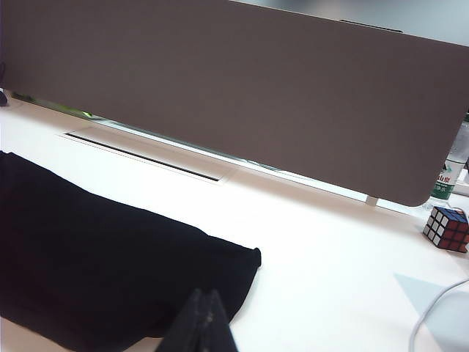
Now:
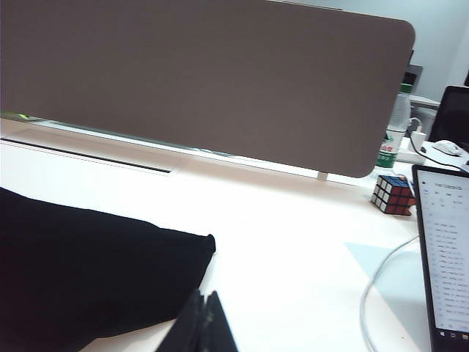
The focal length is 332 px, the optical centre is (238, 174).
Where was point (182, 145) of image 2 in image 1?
[231, 155]
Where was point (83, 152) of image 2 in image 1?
[140, 154]
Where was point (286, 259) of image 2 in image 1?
[332, 283]
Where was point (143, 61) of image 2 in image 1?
[204, 72]
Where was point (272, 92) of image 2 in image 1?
[328, 110]
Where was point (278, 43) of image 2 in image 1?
[339, 63]
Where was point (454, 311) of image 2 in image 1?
out of view
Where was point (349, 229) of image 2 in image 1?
[399, 260]
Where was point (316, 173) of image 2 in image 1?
[365, 197]
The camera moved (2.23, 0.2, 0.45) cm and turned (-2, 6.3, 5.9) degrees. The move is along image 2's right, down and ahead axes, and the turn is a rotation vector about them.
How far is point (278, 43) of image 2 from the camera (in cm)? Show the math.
Same point in image 1: (339, 63)
Lens distortion: small
Corrected for the turn = (339, 63) rotated by (2, -6.3, -5.9) degrees = (289, 45)
Parallax in x = 289 - 278 = 11 px
Pixels from centre = 289 - 238 = 51 px
Depth = (focal length * move right - pixels from centre * move ahead) / parallax = (332 * 2.23 - 51 * 0.45) / 11 = (740.36 - 22.95) / 11 = 717.41 / 11 = 65.2 cm
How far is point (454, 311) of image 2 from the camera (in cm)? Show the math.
Same point in image 1: out of view, so can't triangulate
Depth: about 33.7 cm
